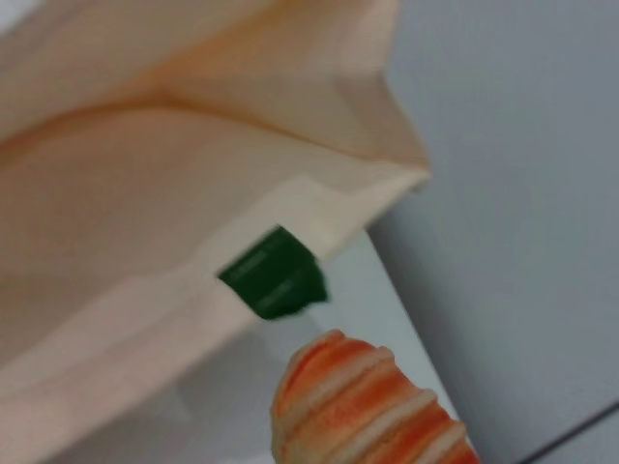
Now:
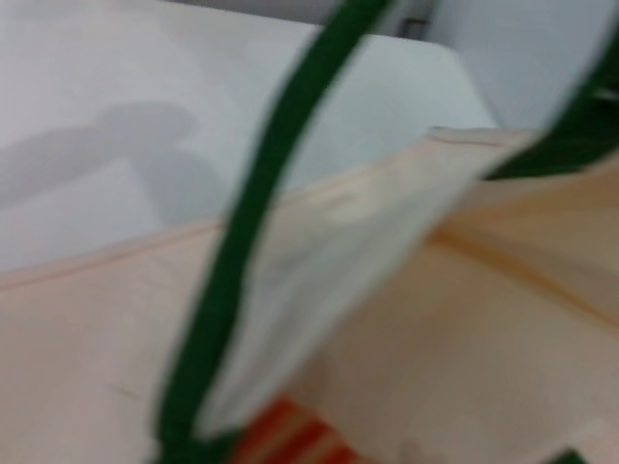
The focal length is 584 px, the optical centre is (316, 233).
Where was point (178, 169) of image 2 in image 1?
out of view
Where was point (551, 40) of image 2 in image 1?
out of view
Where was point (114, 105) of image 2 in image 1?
out of view
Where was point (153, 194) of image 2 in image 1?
out of view
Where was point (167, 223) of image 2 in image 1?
out of view
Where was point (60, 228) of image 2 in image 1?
out of view
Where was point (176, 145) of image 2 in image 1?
out of view
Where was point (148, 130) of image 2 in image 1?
out of view
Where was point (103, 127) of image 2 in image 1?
out of view
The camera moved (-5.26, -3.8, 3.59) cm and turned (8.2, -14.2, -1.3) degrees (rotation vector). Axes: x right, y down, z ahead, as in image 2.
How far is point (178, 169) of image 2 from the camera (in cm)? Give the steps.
In image 1: out of view, so can't triangulate
Estimated depth: about 39.6 cm
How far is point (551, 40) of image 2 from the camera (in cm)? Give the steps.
In image 1: out of view, so can't triangulate
Estimated depth: about 53.5 cm
